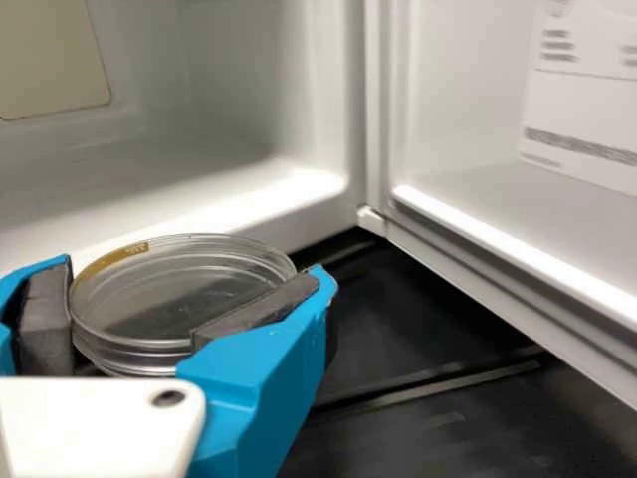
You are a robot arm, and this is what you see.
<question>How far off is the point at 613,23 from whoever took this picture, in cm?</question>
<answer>about 15 centimeters</answer>
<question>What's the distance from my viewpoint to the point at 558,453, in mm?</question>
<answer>about 204 millimeters</answer>
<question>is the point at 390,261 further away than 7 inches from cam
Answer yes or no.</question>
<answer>yes</answer>
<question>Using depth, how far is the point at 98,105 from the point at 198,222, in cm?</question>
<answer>about 25 centimeters</answer>
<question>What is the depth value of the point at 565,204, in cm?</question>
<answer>about 18 centimeters</answer>
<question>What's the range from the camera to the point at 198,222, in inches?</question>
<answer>about 11 inches</answer>
